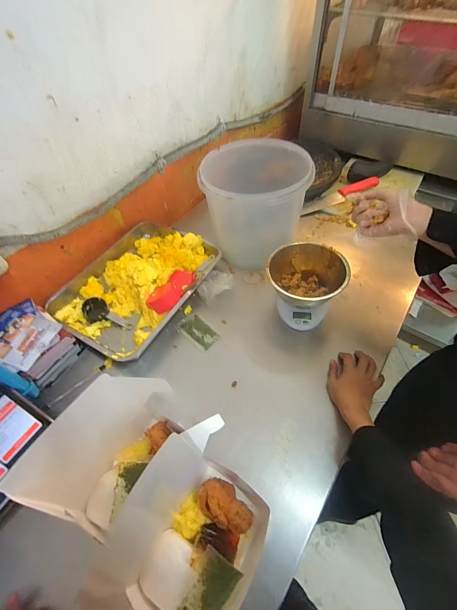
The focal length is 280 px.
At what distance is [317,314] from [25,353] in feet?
1.97

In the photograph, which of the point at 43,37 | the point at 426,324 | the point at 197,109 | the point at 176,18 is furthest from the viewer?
the point at 426,324

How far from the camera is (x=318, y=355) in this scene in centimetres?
60.3

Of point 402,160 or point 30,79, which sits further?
point 402,160

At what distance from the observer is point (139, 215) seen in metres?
0.82

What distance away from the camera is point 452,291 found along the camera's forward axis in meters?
1.45

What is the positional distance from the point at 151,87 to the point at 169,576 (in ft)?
3.03

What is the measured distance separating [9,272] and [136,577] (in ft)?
2.04

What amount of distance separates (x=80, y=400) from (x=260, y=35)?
1.06 metres

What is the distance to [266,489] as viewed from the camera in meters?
0.46

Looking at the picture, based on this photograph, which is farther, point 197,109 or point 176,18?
point 197,109

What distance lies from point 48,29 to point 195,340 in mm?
622

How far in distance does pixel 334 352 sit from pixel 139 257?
21.71 inches

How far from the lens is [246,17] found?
29.69 inches

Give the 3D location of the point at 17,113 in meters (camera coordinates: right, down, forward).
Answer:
(-0.383, -0.346, 0.506)

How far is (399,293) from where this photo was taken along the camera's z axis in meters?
0.64

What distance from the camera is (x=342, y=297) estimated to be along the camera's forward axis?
0.67m

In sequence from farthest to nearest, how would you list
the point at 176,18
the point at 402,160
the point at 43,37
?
the point at 402,160 → the point at 176,18 → the point at 43,37

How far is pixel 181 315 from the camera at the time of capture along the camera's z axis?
675 mm

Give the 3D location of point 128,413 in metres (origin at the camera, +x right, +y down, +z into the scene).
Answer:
(-0.168, 0.182, 0.471)

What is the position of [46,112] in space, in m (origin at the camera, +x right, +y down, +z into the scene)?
(-0.348, -0.368, 0.534)

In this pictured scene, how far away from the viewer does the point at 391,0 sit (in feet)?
2.74
